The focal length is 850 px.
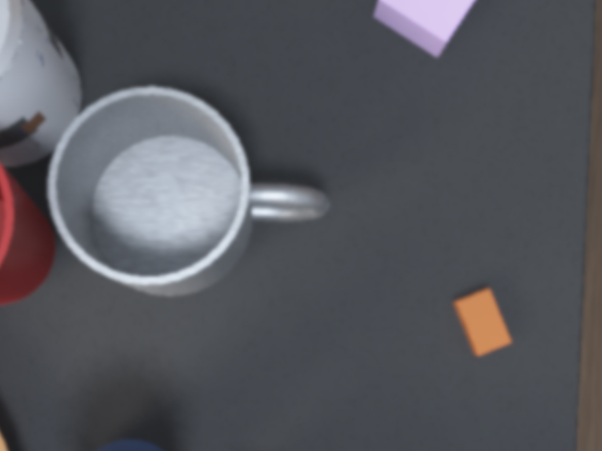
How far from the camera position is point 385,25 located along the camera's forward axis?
0.46m

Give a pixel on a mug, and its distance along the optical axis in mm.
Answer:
(163, 192), 437 mm

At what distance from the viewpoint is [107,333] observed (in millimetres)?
429

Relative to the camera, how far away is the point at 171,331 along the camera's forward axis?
16.95 inches

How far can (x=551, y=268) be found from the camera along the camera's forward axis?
0.44 meters

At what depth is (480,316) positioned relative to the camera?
42.6cm

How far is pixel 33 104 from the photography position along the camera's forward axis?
1.248 ft

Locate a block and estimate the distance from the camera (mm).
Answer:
(482, 322), 426 mm
